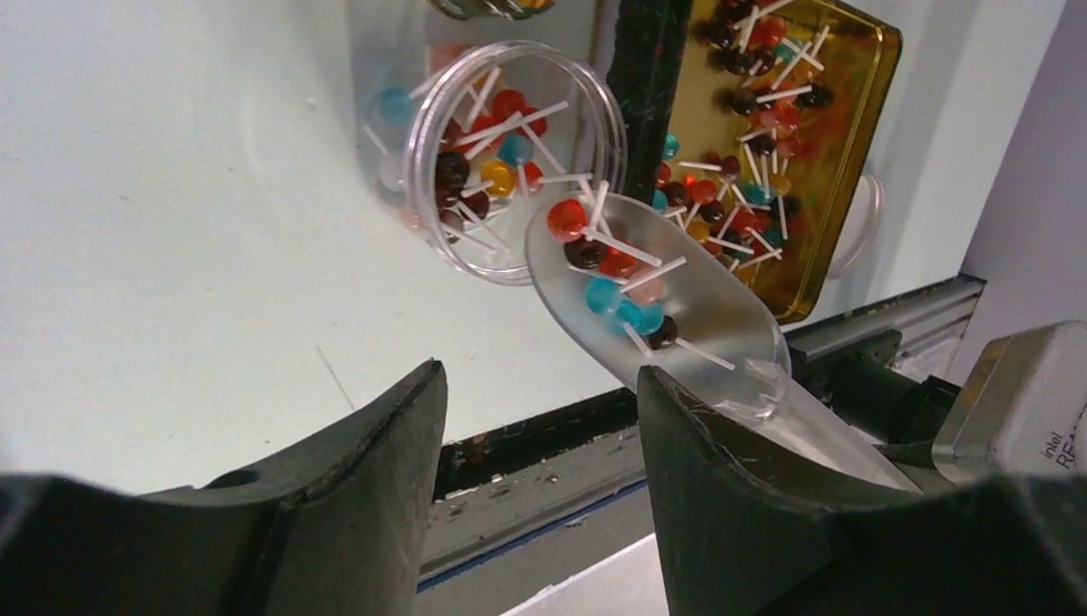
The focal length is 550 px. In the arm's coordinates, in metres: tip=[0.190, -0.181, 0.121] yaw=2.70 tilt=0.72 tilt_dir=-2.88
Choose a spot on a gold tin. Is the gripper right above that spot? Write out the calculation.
Gold tin: pixel (833, 167)
Going straight down, the gripper lands at: (390, 253)
Gap right in the picture ≈ 0.268 m
Gap up in the picture ≈ 0.014 m
Picture right, in the arm's axes = (cos(yaw), sin(yaw)) = (cos(2.70), sin(2.70)) = (-0.904, 0.427)
Picture up, in the arm's axes = (-sin(yaw), cos(yaw)) = (-0.427, -0.904)
Move = gap right · picture right + gap up · picture up = 0.268 · (-0.904, 0.427) + 0.014 · (-0.427, -0.904) = (-0.248, 0.102) m
Target = tip + move = (0.190, -0.181) + (-0.248, 0.102) = (-0.058, -0.079) m
Length of the move = √((-0.248)² + 0.102²) = 0.268 m
Lined up (within 0.02 m)? 0.268 ≥ 0.02, so no
